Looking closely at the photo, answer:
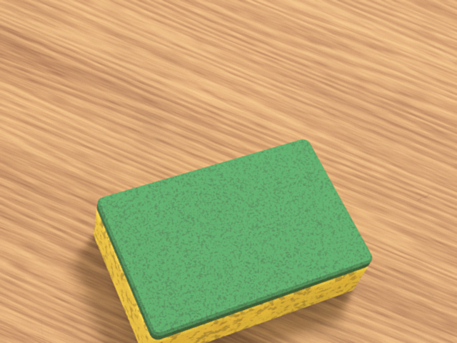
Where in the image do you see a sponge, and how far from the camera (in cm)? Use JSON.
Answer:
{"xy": [229, 245], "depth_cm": 41.5}

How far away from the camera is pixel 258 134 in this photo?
0.48 metres

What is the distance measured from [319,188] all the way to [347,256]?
0.110ft

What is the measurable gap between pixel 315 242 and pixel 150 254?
0.229 ft

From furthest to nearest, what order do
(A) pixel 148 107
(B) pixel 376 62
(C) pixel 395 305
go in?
1. (B) pixel 376 62
2. (A) pixel 148 107
3. (C) pixel 395 305

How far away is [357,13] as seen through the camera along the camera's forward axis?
53.6cm

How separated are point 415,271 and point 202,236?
106 millimetres

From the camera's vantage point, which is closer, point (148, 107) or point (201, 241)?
point (201, 241)

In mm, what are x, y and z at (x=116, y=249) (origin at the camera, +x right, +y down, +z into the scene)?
(-45, 31, 407)

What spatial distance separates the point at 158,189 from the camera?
42.3 cm

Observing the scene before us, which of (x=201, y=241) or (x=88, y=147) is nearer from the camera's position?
(x=201, y=241)

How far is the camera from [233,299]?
40.2cm

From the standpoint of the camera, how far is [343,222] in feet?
1.41

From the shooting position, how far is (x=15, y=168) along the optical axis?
45.1 cm

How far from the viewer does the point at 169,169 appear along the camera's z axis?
0.47 metres

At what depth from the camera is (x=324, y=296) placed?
1.431 ft

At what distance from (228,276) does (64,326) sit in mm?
71

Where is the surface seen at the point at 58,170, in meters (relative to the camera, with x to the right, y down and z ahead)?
(-0.076, 0.000, 0.454)
